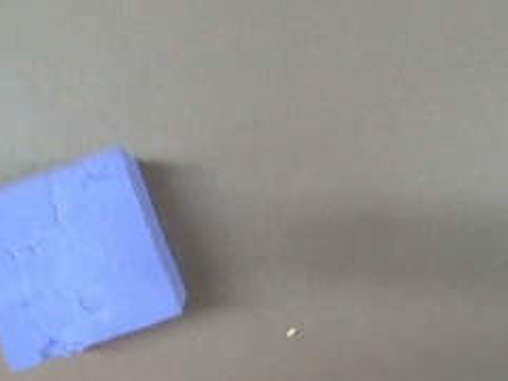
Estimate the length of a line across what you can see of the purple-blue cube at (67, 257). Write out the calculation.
True size ~ 5.7 cm
Endpoints: (37, 178), (99, 341)
Apparent size = sqrt((99 - 37)**2 + (341 - 178)**2) = 174 px
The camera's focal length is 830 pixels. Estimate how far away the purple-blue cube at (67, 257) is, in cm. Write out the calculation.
Distance = focal length * true size / apparent size = 830 * 5.7 / 174 = 27.2 cm
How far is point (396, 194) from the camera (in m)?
0.332
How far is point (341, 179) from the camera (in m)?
0.330
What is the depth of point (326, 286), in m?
0.336
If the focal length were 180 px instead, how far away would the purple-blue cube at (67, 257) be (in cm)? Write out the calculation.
Distance = focal length * true size / apparent size = 180 * 5.7 / 174 = 5.9 cm
